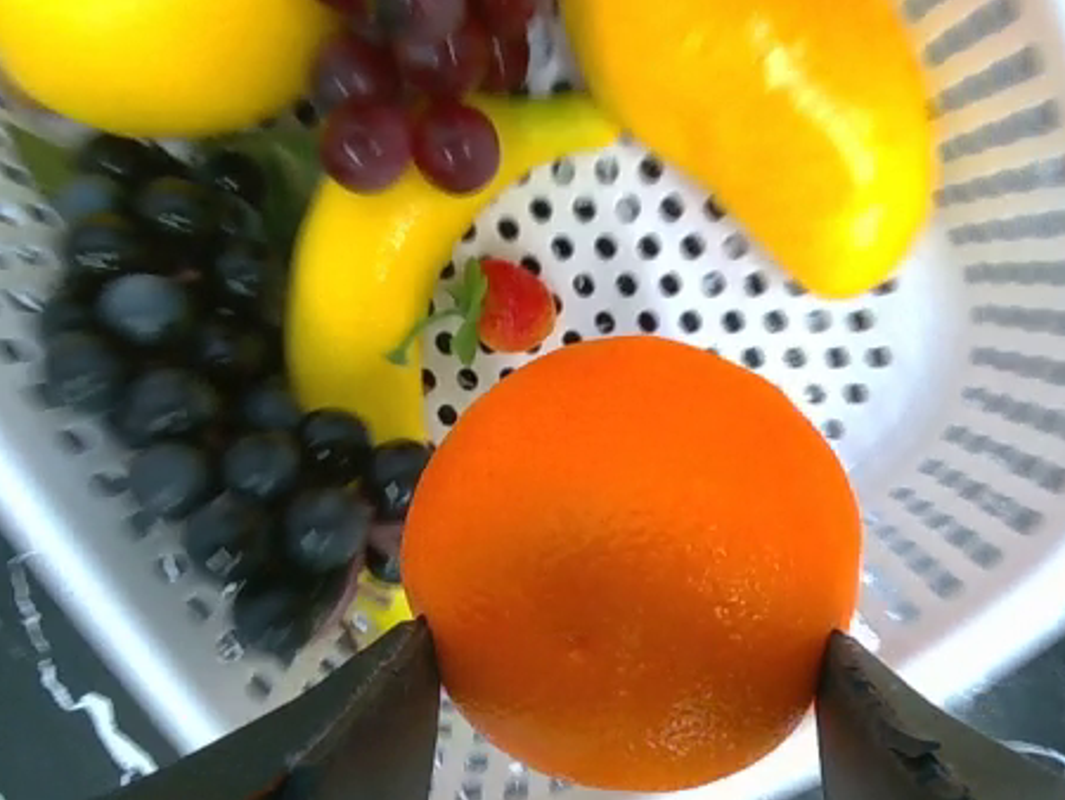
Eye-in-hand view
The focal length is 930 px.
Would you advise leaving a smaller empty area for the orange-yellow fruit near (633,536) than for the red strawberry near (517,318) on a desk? no
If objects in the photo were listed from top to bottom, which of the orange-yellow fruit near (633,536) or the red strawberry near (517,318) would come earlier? the red strawberry
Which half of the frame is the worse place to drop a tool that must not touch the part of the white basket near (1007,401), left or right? right
